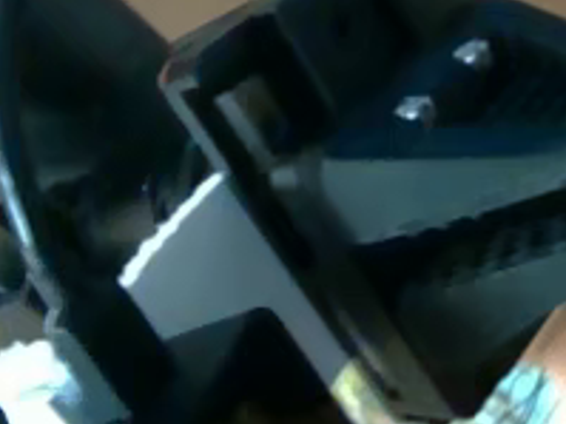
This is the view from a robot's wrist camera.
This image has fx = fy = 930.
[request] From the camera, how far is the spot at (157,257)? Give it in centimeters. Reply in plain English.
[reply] The camera sees the spot at (157,257) at a depth of 19.8 cm.
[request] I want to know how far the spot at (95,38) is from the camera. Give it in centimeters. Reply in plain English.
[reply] The spot at (95,38) has a depth from the camera of 24.4 cm.
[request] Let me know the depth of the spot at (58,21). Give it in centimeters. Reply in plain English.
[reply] The depth of the spot at (58,21) is 23.8 cm.
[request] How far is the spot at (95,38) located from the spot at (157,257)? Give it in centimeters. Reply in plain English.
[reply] The estimated distance from the spot at (157,257) to the spot at (95,38) is 7.3 cm.
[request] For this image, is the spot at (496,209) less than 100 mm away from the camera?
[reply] No
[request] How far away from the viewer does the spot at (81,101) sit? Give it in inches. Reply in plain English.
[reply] The range from the camera to the spot at (81,101) is 9.6 in.
